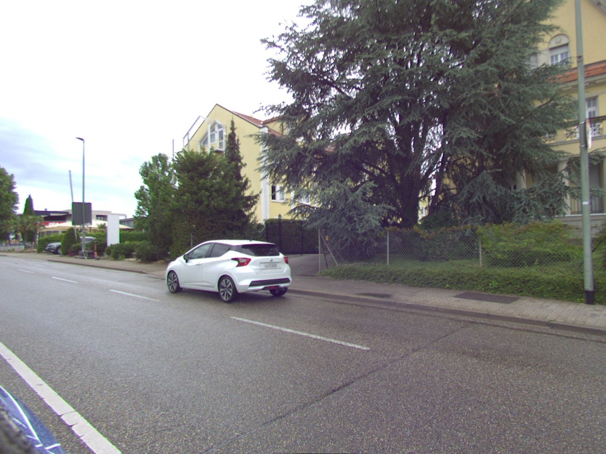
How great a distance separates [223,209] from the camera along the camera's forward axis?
1990 centimetres

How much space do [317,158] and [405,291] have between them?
6256 mm

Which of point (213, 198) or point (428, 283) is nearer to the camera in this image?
point (428, 283)

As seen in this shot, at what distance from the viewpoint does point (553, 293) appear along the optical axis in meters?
7.95

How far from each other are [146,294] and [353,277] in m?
6.00

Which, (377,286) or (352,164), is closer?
(377,286)

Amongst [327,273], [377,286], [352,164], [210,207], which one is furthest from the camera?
[210,207]

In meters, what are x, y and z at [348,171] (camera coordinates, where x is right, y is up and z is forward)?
(1.59, 1.88, 13.11)

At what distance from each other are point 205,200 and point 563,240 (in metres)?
14.9

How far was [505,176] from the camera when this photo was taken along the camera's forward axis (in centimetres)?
1423

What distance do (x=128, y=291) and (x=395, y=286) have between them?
25.1 feet

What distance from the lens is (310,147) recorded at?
14.4m

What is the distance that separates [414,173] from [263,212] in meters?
22.5

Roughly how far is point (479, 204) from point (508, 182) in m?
2.97

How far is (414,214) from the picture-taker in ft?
52.4

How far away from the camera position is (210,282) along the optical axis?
9.17 metres

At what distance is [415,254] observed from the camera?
15258mm

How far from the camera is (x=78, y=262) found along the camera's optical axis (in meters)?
25.6

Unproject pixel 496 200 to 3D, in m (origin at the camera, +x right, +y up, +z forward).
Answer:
(6.49, 0.87, 12.38)

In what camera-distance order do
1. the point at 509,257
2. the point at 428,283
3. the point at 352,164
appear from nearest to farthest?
the point at 509,257 < the point at 428,283 < the point at 352,164

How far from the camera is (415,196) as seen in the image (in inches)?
617

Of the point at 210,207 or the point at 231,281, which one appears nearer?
the point at 231,281

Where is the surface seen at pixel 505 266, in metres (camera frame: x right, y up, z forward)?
(5.44, -1.04, 9.92)
